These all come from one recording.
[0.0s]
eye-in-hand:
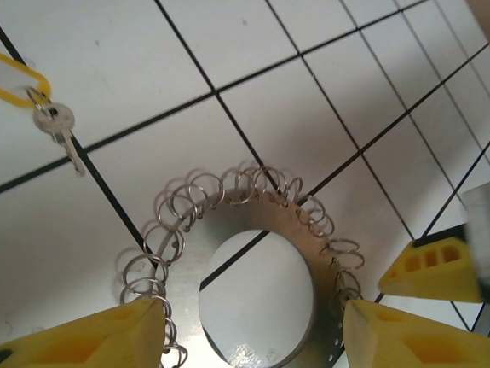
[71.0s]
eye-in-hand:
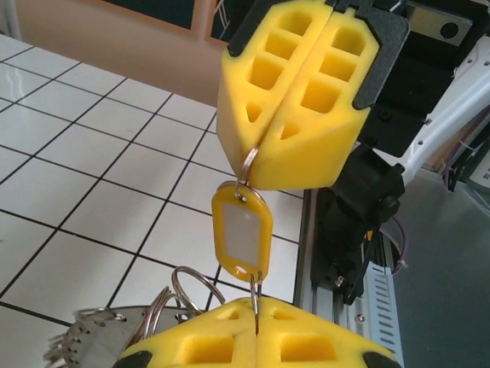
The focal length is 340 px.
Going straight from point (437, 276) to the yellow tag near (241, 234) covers 50.0 centimetres.
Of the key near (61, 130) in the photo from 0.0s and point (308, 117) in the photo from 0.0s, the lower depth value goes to the key near (61, 130) in the photo from 0.0s.
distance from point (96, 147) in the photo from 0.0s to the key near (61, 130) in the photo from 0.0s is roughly 1.9 centimetres
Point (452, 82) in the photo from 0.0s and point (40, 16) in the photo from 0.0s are 44.3 centimetres apart.
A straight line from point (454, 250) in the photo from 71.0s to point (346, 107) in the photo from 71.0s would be 57.5 centimetres long.
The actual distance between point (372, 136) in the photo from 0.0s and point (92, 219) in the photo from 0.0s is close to 24.8 centimetres.
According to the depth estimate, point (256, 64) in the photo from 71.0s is 10.9 centimetres from the camera.
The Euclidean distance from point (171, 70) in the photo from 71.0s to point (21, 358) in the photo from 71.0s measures 60.3 centimetres.
